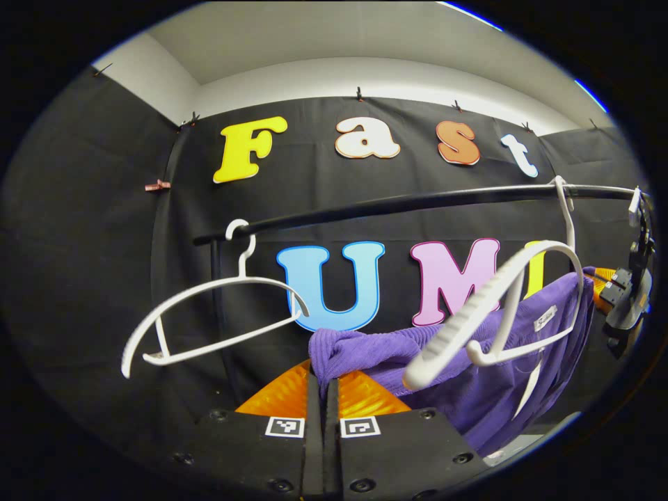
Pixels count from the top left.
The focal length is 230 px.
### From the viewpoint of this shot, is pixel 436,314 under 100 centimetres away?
Yes

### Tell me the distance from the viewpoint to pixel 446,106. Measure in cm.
Approximately 79.4 centimetres

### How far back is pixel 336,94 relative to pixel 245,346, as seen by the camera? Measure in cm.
Approximately 28.2 centimetres

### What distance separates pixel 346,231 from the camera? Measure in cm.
Approximately 68.4 centimetres

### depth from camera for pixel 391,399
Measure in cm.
Approximately 8.0 centimetres

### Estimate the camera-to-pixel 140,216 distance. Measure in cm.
Approximately 60.8 centimetres

